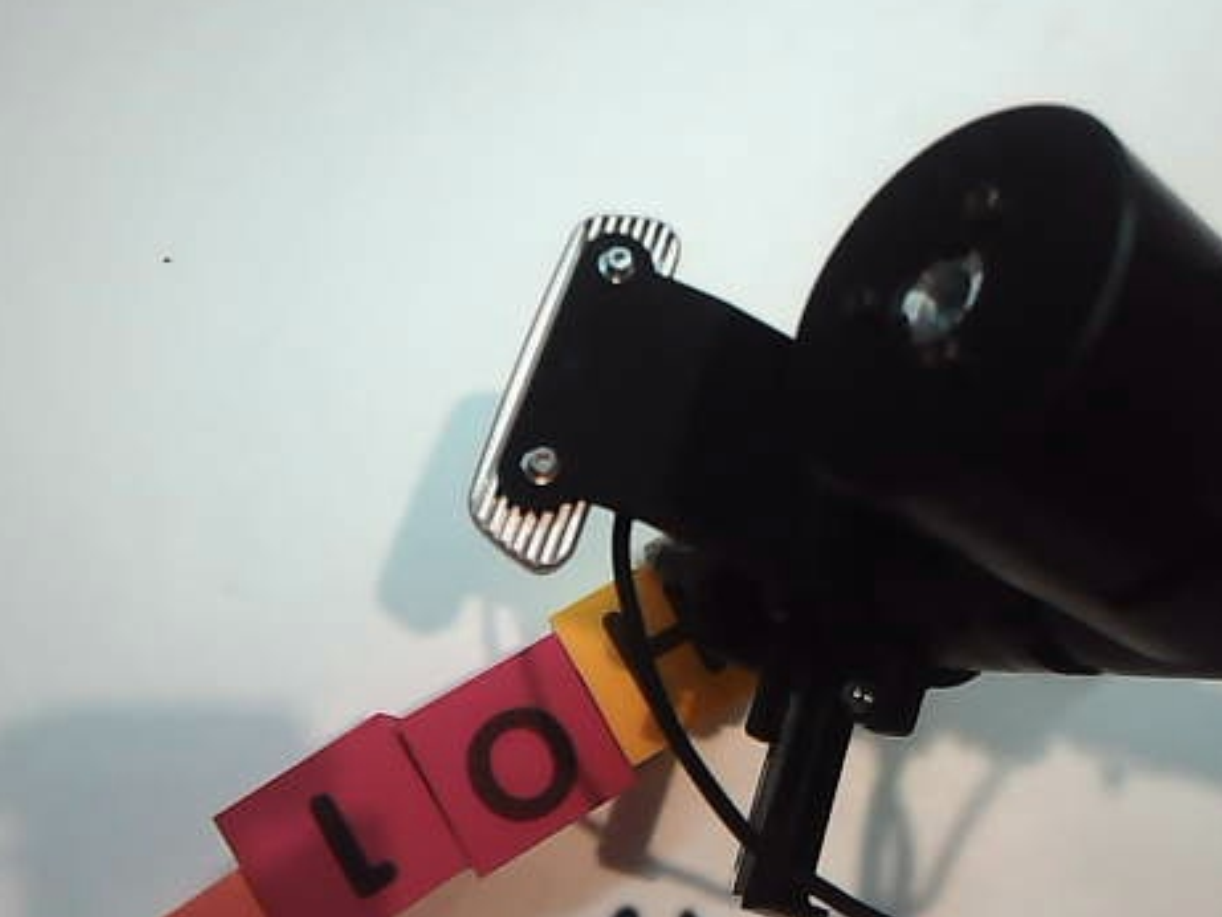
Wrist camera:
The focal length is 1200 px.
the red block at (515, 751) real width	5.1 cm
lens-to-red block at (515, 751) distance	34.7 cm
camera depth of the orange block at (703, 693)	35.6 cm
